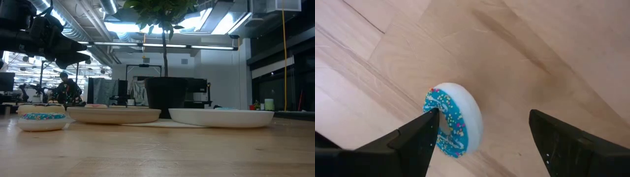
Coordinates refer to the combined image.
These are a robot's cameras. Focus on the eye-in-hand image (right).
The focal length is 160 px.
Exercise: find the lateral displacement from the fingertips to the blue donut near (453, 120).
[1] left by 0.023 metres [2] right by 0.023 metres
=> [1]
